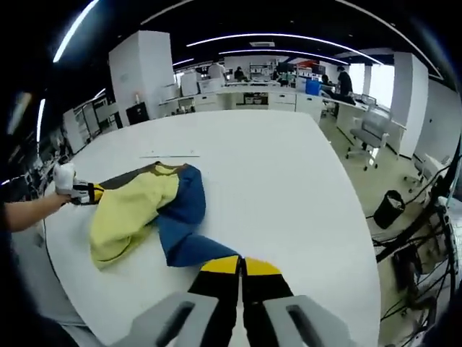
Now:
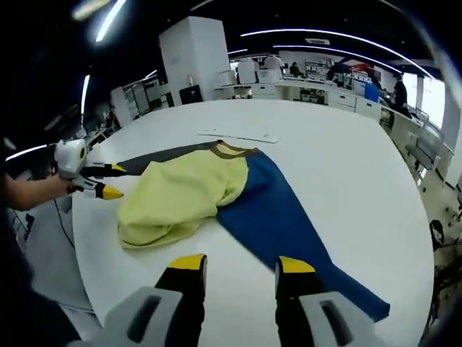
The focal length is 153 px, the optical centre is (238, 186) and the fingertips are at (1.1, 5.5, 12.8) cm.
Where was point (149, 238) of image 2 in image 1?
[116, 251]
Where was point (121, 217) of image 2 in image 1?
[94, 239]
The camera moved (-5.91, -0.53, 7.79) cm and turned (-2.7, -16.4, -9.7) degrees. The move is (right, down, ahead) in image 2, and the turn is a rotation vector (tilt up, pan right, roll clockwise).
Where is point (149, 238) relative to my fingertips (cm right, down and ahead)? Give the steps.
Match in image 1: (116, 251)
Lens distortion: too large to triangulate
Depth by eye ≈ 19.6 cm
Right of the camera ≈ -13.8 cm
Down from the camera ≈ 8.0 cm
From the fingertips = (right, down, depth) - fingertips = (-13.8, 8.0, 19.6) - (1.1, 5.5, 12.8) = (-14.9, 2.5, 6.8) cm
Between the fingers? no
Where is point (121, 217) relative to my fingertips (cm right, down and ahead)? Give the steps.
Match in image 1: (94, 239)
Lens distortion: too large to triangulate
Depth by eye ≈ 18.6 cm
Right of the camera ≈ -18.5 cm
Down from the camera ≈ 5.0 cm
From the fingertips = (right, down, depth) - fingertips = (-18.5, 5.0, 18.6) - (1.1, 5.5, 12.8) = (-19.6, -0.5, 5.8) cm
Between the fingers? no
